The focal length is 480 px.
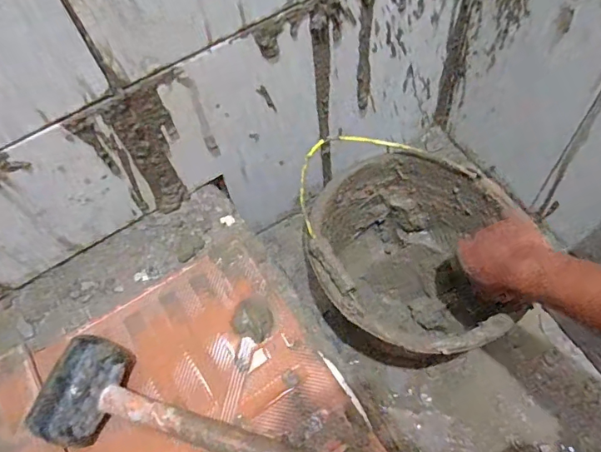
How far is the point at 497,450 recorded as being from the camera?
0.618 metres

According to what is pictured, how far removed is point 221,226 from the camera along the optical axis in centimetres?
63.2

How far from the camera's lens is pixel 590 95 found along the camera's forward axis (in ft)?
1.904

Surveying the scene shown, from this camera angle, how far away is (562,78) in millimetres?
607

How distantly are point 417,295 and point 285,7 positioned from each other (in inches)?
16.54

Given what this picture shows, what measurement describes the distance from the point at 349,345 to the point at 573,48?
1.624 ft

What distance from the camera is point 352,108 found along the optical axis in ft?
2.382

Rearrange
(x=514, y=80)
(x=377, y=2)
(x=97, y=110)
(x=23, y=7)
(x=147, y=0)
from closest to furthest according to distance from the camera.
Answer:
1. (x=23, y=7)
2. (x=147, y=0)
3. (x=97, y=110)
4. (x=377, y=2)
5. (x=514, y=80)

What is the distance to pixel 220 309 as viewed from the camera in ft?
1.683

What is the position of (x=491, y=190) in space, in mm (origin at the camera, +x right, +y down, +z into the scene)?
(250, -47, 614)

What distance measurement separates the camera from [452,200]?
67.2 centimetres

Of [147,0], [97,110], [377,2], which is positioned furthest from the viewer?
[377,2]

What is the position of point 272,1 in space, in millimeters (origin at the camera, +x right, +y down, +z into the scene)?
(-29, -238, 510)

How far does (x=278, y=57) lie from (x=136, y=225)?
282 mm

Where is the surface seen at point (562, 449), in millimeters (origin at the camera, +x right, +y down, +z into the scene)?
(347, 296, 612)

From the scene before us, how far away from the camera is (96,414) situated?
43.3 cm

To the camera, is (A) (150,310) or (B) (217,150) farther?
(B) (217,150)

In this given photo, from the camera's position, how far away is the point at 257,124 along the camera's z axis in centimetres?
63.3

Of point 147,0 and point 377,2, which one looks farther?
point 377,2

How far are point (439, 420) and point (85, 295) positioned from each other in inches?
19.53

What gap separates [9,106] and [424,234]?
1.823ft

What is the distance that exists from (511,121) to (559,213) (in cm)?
16.3
